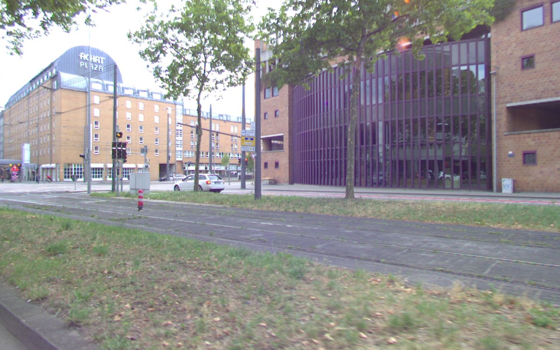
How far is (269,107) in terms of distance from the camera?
5102 cm

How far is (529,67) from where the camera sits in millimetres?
27026

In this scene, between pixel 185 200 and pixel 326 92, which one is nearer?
pixel 185 200

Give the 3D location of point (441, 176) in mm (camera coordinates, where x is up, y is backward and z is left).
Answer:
(-84, -31028, -12921)

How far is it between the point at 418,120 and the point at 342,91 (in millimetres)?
7404

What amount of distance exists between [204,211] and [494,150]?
23.9 m

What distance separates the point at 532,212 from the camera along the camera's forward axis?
36.0ft

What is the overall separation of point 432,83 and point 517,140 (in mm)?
7463

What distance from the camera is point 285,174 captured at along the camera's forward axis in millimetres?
48538

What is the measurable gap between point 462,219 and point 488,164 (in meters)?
21.8

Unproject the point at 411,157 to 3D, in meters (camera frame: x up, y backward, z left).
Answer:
(1.46, -32.19, -10.98)

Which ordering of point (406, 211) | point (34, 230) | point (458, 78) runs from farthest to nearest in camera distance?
1. point (458, 78)
2. point (406, 211)
3. point (34, 230)

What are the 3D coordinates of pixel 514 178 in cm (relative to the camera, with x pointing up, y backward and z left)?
(-25, -2794, -1678)

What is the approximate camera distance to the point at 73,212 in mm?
15558

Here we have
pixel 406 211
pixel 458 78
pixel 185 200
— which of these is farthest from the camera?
pixel 458 78

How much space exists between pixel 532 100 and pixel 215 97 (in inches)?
862

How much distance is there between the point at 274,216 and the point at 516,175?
901 inches

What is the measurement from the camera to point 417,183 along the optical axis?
3258 centimetres

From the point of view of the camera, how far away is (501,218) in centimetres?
1067

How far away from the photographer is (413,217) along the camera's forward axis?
11490 mm

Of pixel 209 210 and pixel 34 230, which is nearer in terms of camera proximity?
pixel 34 230

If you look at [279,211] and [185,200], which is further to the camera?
[185,200]

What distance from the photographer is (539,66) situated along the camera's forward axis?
26567mm
